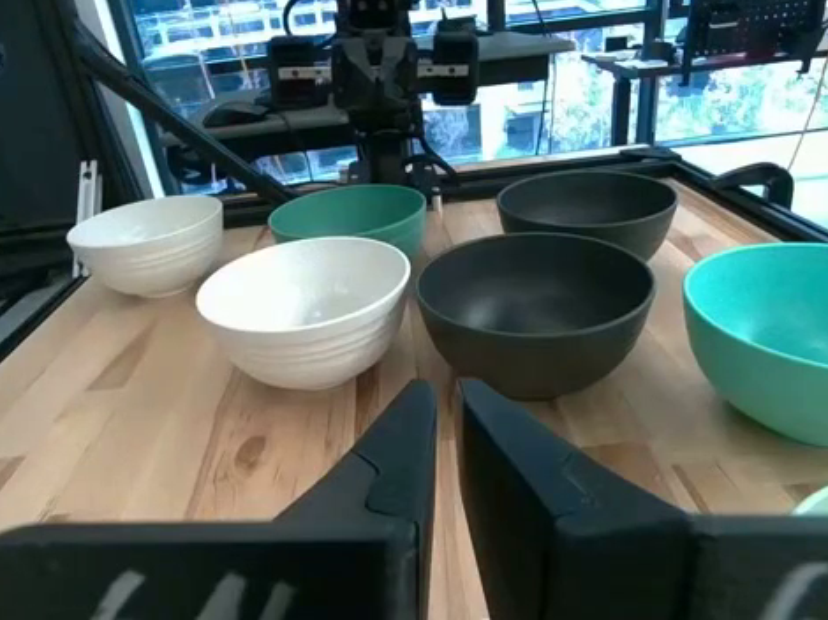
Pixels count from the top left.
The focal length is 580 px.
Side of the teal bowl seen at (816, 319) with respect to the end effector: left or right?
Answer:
right
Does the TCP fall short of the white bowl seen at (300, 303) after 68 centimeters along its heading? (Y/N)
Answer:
N
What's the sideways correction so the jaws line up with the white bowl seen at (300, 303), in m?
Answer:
left by 0.089 meters
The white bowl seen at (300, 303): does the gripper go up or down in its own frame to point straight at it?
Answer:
down
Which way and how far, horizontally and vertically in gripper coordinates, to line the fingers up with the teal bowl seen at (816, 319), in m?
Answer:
right by 0.259 meters, down by 0.081 meters
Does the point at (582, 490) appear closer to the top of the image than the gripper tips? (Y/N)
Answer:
N
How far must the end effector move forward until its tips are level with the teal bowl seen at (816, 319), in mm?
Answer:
roughly 243 millimeters
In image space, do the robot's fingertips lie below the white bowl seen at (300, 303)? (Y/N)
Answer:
Y
